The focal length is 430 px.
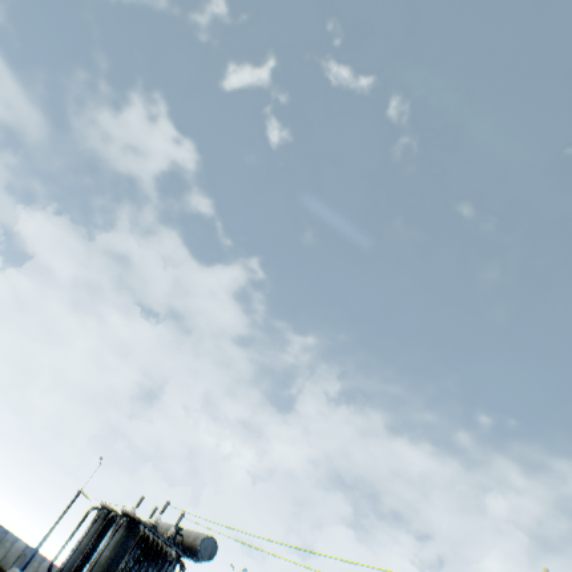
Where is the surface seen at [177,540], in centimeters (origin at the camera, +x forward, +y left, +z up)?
(1597, 429, -950)

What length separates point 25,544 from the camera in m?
43.5

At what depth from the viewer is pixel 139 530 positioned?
46.0ft

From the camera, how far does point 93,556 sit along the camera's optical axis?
1348 cm

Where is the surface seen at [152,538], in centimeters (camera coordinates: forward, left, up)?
(1375, 453, -815)

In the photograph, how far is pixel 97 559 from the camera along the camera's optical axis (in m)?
12.9

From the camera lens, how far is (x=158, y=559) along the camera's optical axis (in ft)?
44.9

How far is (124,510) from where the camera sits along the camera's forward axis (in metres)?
14.2

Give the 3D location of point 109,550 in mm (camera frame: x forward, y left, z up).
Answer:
(13425, 5824, -8409)

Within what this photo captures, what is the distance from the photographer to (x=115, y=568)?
13.2 metres

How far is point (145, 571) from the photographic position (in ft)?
43.7

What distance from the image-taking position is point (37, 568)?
4362cm
